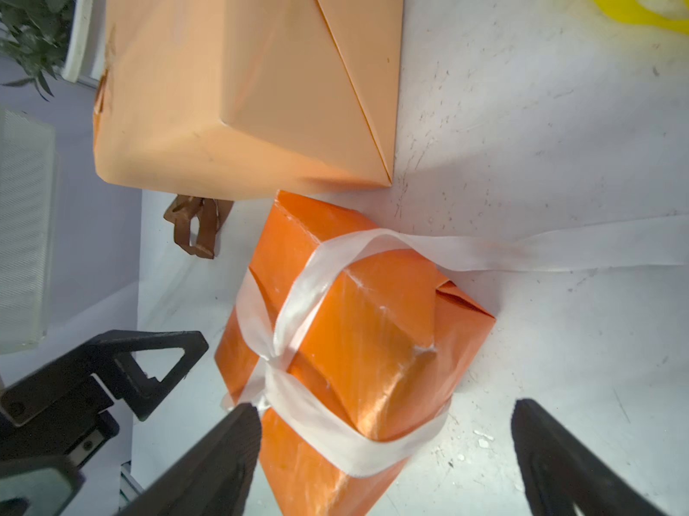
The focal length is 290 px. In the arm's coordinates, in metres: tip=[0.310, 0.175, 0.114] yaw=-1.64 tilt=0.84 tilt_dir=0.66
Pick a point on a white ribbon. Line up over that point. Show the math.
White ribbon: at (284, 378)
Spot straight below the gripper: (436, 387)
Gap right in the image ≈ -0.069 m
Gap up in the image ≈ -0.002 m
Image right, in the arm's axes = (cos(yaw), sin(yaw)) = (cos(-1.64), sin(-1.64)) = (-0.069, -0.998)
Image up, in the arm's axes = (-sin(yaw), cos(yaw)) = (0.998, -0.069)
Move = gap right × image right + gap up × image up = -0.069 × (-0.069, -0.998) + (-0.002) × (0.998, -0.069) = (0.003, 0.069) m
Goal = tip + move = (0.310, 0.175) + (0.003, 0.069) = (0.313, 0.244) m
Length of the move = √(0.003² + 0.069²) = 0.069 m
Lined up before the move (within 0.02 m)? 0.069 ≥ 0.02, so no
